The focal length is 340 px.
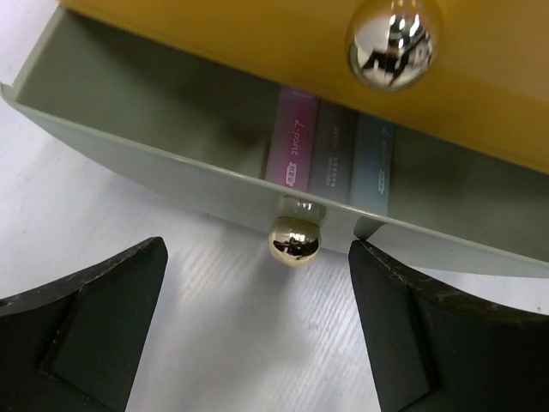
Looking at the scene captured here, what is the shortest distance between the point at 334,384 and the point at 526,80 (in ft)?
0.54

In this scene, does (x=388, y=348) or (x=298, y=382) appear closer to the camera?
(x=388, y=348)

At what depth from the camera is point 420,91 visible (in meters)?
0.11

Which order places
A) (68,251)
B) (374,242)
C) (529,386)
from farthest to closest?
(68,251) > (374,242) > (529,386)

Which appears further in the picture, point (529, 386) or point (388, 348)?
point (388, 348)

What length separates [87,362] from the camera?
3.51 inches

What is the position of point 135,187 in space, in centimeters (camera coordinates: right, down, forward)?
(-7.8, -1.3, 19.6)

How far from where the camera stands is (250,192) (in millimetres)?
114

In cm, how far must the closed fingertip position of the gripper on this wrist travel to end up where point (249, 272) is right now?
4.9

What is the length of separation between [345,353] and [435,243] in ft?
0.34

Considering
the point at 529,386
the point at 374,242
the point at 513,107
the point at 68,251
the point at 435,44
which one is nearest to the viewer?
the point at 529,386

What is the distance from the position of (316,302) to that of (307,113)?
108 mm

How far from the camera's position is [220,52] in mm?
120

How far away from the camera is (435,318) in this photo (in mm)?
74

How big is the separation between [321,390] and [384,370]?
93mm

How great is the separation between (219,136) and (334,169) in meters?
0.07

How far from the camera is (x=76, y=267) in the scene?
181 mm

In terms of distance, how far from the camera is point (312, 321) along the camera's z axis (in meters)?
0.19

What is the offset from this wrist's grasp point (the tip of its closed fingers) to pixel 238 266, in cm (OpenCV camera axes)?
(-1.1, 1.6, 4.4)

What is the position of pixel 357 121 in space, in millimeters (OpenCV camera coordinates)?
(50, -50, 190)

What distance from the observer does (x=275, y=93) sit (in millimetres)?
213

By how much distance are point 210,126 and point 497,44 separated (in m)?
0.15

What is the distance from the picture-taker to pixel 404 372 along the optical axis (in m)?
0.09

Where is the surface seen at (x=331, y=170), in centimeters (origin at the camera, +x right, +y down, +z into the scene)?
(3.4, -2.1, 18.1)

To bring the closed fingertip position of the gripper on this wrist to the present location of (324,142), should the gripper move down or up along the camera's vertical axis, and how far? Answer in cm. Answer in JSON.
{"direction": "up", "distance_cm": 5.3}

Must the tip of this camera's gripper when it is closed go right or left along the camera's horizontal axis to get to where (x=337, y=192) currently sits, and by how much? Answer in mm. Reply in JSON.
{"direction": "right", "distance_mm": 42}

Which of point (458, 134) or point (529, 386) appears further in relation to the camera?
point (458, 134)
